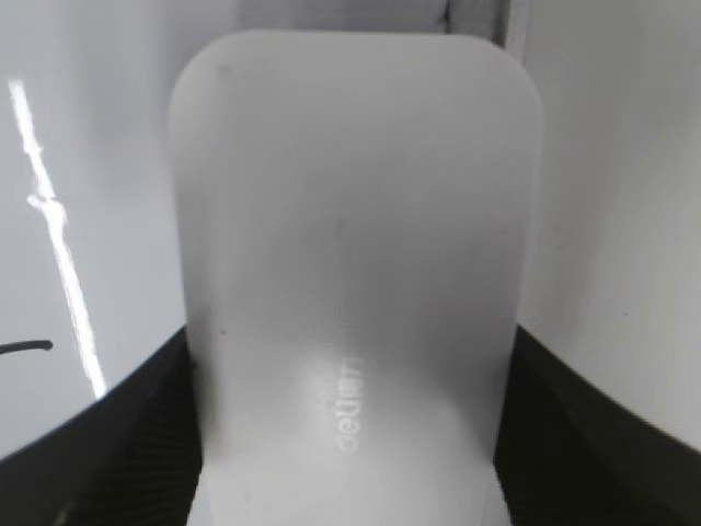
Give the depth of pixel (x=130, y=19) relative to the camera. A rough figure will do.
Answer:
About 14 cm.
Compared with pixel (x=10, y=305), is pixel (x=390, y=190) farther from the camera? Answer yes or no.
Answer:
No.
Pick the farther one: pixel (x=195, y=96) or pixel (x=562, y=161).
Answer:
Pixel (x=562, y=161).
